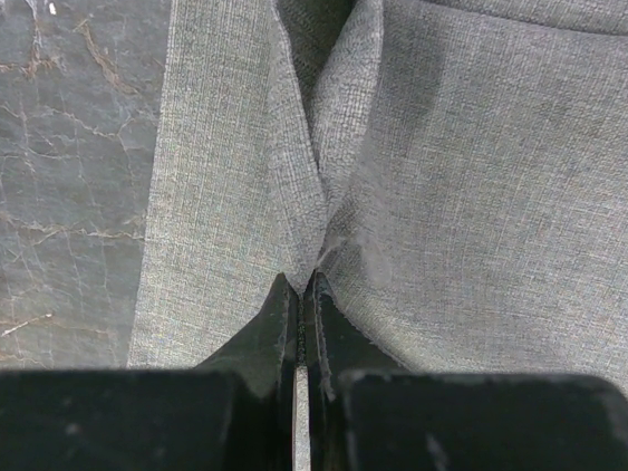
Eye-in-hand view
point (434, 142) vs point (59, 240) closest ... Point (434, 142).
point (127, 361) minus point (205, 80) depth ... 5 cm.
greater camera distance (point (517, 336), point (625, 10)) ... Point (517, 336).
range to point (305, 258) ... 13 cm.
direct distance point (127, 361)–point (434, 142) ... 16 cm.
